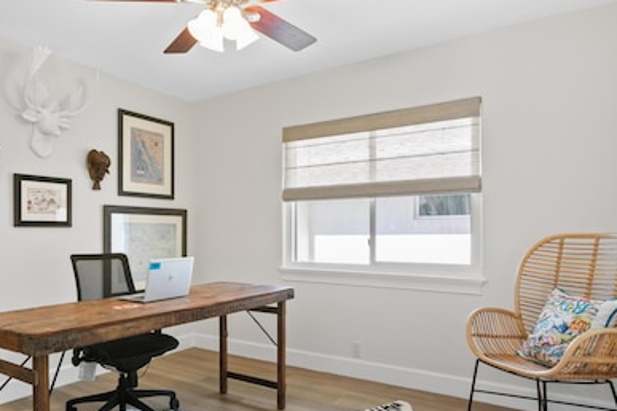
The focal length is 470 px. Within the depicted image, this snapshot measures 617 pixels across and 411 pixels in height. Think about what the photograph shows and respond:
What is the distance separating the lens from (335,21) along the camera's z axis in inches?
118

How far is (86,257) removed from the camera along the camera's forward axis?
106 inches

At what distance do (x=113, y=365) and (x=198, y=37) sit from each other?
5.68 ft

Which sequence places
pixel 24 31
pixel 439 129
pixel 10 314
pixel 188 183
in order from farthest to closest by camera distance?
pixel 188 183 → pixel 439 129 → pixel 24 31 → pixel 10 314

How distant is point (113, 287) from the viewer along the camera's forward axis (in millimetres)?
2784

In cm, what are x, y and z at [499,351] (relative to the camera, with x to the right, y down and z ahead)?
(108, 85, 285)

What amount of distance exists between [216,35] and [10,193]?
1.86 m

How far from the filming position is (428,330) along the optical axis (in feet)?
11.1

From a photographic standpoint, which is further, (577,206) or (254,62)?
(254,62)

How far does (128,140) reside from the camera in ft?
12.5

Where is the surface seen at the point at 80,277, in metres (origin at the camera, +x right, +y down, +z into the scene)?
(-1.35, 0.43, 2.57)

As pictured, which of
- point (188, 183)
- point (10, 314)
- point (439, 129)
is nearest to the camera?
point (10, 314)

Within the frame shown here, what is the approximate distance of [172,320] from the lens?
2099 mm

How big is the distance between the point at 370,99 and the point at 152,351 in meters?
2.41

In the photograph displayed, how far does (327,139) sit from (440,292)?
145 centimetres

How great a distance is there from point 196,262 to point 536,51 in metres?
3.14

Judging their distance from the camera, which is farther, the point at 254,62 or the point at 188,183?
the point at 188,183

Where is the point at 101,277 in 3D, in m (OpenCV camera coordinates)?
(-1.29, 0.45, 2.72)

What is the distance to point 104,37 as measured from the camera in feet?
9.86

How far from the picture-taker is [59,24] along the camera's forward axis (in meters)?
2.80

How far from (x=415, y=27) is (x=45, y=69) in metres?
2.53

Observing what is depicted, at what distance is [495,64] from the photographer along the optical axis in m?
3.31

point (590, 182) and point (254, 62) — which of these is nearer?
point (590, 182)
